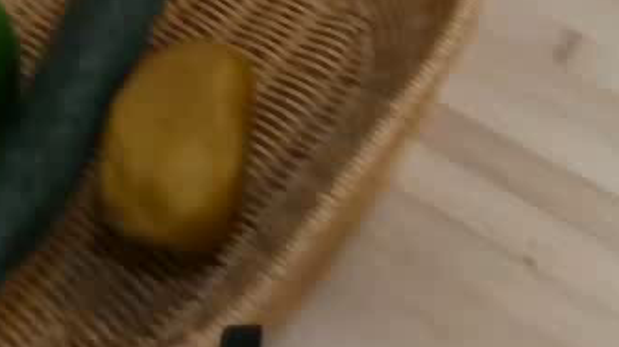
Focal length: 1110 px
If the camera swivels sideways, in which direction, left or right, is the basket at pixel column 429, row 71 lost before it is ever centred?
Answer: Left.
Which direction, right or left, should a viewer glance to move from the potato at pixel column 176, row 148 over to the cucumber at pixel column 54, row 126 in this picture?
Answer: Left.
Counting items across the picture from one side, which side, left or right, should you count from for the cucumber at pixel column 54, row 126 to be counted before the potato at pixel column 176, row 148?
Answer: Left.
